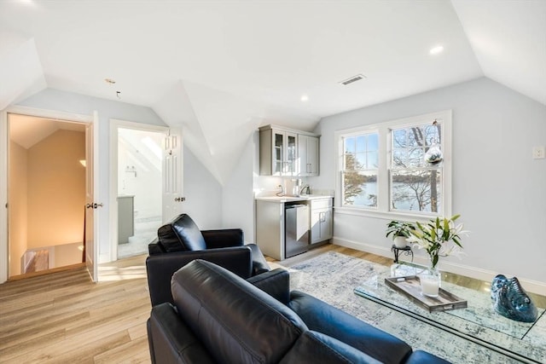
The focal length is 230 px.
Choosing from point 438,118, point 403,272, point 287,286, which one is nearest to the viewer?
point 287,286

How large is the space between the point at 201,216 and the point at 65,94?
102 inches

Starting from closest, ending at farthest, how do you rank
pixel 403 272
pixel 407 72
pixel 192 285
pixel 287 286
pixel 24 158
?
pixel 192 285
pixel 287 286
pixel 403 272
pixel 407 72
pixel 24 158

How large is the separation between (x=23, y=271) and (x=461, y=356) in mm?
6444

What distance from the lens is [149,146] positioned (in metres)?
5.82

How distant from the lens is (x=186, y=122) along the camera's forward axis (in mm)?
3580

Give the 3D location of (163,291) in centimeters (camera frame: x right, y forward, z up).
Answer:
(-84, 180, -84)

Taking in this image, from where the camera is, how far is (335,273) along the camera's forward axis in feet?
10.0

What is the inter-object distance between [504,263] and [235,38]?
3.78 meters

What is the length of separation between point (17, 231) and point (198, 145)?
315 centimetres

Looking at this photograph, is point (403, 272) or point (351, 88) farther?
point (351, 88)

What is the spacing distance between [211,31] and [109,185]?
2.75 metres

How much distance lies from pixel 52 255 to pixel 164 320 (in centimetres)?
607

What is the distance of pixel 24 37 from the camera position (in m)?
1.93

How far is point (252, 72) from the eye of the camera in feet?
8.63

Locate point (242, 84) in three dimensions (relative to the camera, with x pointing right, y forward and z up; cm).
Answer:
(-38, 297, 123)

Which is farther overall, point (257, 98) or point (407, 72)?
point (257, 98)

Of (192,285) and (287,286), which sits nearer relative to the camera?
(192,285)

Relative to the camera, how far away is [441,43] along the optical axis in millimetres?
2105

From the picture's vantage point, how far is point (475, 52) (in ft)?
7.34

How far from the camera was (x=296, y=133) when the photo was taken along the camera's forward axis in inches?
166

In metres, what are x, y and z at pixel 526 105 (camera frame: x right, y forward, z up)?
(2.79, 2.58, 0.84)

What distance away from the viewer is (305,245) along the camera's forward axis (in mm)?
3881
